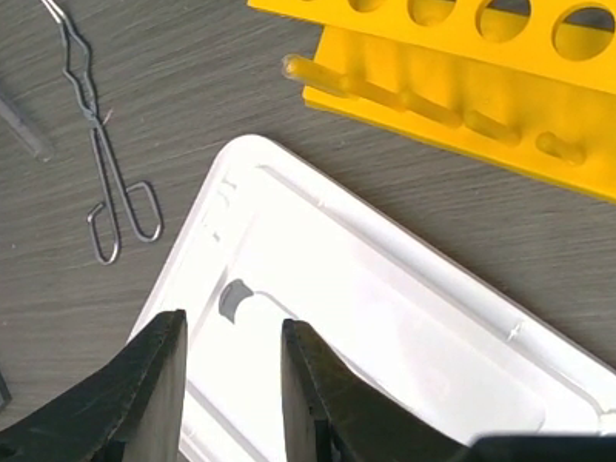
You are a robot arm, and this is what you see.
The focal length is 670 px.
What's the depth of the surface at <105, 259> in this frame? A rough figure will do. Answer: Somewhere near 0.52 m.
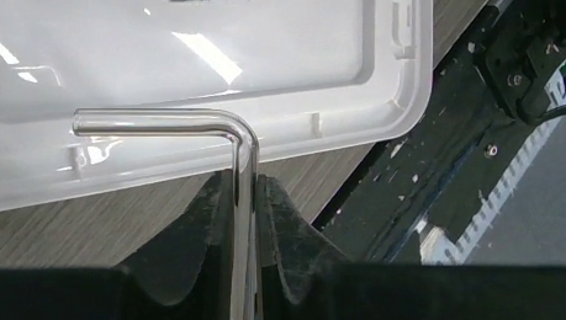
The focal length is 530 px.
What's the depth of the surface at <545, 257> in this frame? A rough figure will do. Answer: Somewhere near 0.48 m.
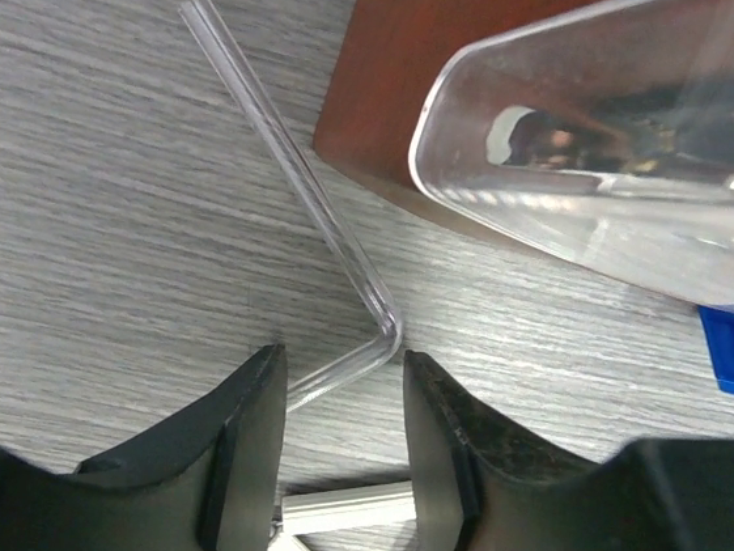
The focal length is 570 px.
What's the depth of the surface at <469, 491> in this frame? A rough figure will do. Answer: Somewhere near 0.07 m.
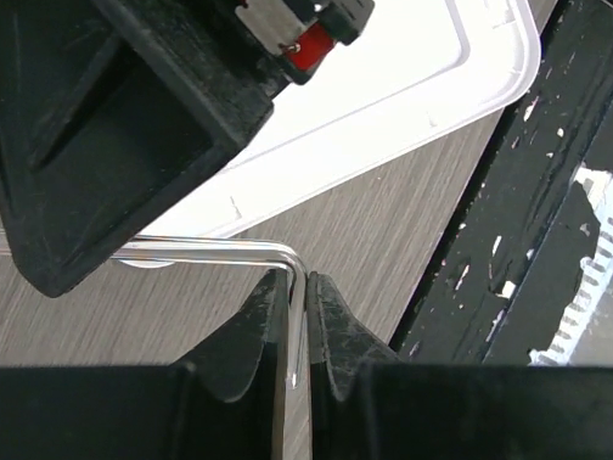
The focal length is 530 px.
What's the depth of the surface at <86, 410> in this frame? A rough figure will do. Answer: Somewhere near 0.03 m.
